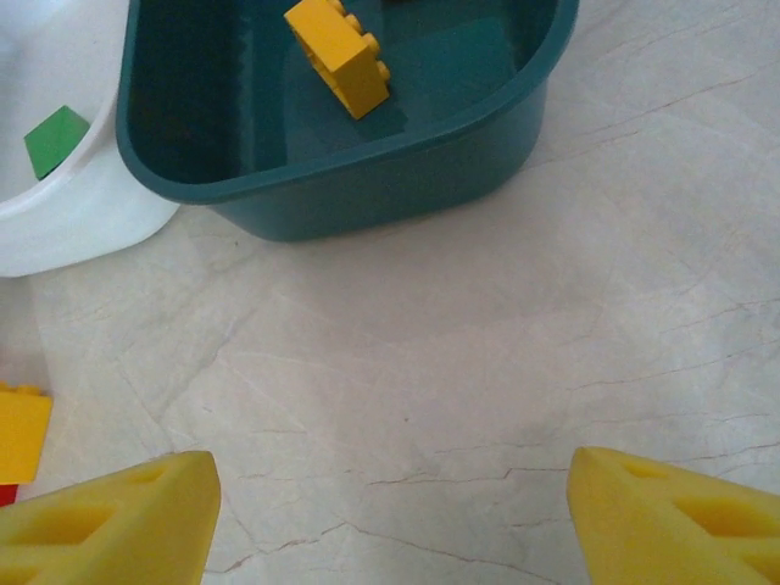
If a spotlight sweeping sideways lit the yellow lego @ 343,54 first and then the small yellow plastic brick @ 26,411, which way was it moving, left or right? Format: JSON
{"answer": "left"}

Scanning the picture right to left like Arabic text, which would you reach first, the yellow lego @ 343,54 or the small yellow plastic brick @ 26,411? Format: JSON
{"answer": "the yellow lego"}

With image rows numbered from the top starting at zero, is the row number of the small yellow plastic brick @ 26,411 smaller than that of the yellow lego @ 343,54? Format: JSON
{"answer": "no"}

